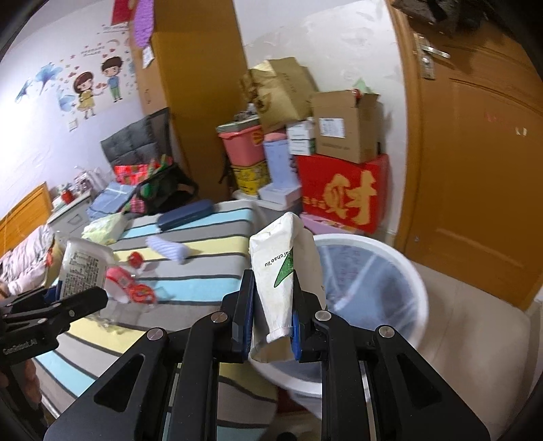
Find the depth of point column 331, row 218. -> around 949 millimetres
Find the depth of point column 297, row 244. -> around 122 millimetres
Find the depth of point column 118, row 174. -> around 900 millimetres
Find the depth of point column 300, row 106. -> around 740 millimetres
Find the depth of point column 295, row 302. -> around 85 millimetres
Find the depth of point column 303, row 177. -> around 948 millimetres
